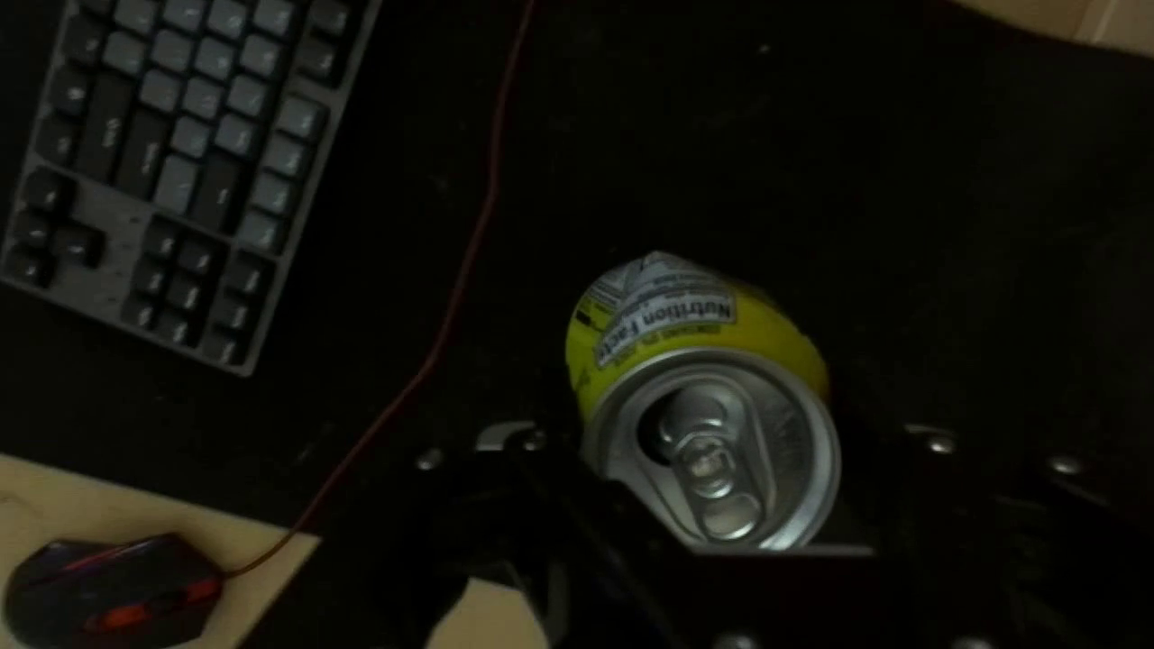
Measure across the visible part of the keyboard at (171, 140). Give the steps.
Real span ≈ 13.0 cm
Edges: (41, 96), (316, 190)
Apparent span = sqrt((316 - 41)^2 + (190 - 96)^2) = 291 px
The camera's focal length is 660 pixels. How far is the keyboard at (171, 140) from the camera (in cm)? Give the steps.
Depth = focal length * real span / apparent span = 660 * 13.0 / 291 = 29.5 cm
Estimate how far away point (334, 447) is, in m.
0.37
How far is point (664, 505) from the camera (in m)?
0.14
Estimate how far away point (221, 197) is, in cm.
30.6
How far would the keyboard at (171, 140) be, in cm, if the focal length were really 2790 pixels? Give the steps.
Depth = focal length * real span / apparent span = 2790 * 13.0 / 291 = 124.6 cm
